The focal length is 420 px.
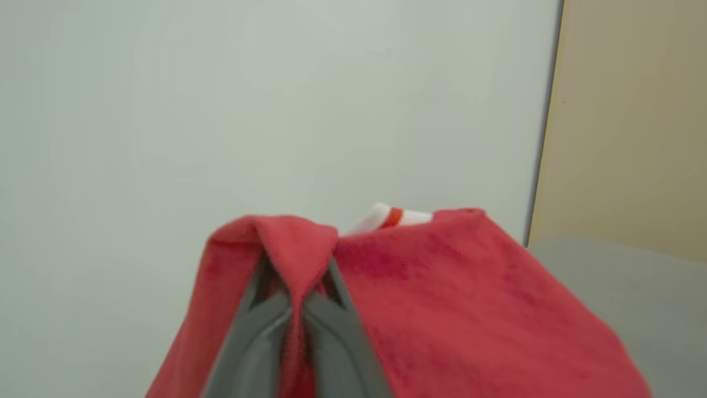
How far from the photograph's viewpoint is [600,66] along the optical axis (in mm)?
1252

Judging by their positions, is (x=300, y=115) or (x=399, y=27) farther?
(x=399, y=27)

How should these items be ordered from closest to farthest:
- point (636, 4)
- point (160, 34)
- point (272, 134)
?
point (160, 34) < point (272, 134) < point (636, 4)

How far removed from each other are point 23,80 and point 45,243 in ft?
0.719

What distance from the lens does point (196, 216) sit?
0.690 meters

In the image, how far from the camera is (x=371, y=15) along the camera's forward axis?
37.24 inches

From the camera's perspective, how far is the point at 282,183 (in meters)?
0.826

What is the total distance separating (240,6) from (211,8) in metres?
0.058

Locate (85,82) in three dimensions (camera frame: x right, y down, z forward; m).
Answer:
(-0.369, -0.164, 0.533)

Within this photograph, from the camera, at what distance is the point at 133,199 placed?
605 millimetres

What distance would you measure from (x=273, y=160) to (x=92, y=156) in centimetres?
33.1

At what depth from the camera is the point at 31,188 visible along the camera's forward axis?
0.496 m

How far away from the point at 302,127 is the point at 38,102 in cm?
46.9

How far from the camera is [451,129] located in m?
1.249

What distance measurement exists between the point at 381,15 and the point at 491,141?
0.648 metres

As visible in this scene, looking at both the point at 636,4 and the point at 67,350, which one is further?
the point at 636,4

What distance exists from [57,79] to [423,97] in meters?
0.854

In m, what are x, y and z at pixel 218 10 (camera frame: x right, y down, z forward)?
(-0.221, -0.311, 0.671)

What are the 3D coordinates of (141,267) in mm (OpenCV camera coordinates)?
(-338, 109, 625)

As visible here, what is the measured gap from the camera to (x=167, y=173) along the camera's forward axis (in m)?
0.640

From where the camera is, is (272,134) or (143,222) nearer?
(143,222)

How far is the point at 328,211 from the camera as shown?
93.3 centimetres

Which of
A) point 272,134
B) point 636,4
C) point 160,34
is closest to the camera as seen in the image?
point 160,34
